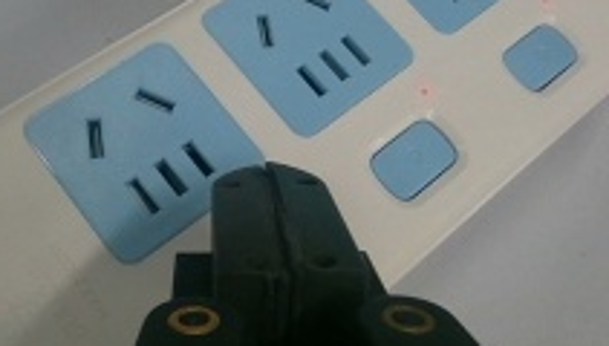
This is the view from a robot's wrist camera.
pixel of the switch ... <414, 160>
measured depth of the spot at pixel <405, 145> (meters) ... 0.130
range to the spot at pixel <275, 99> (meters) ... 0.126
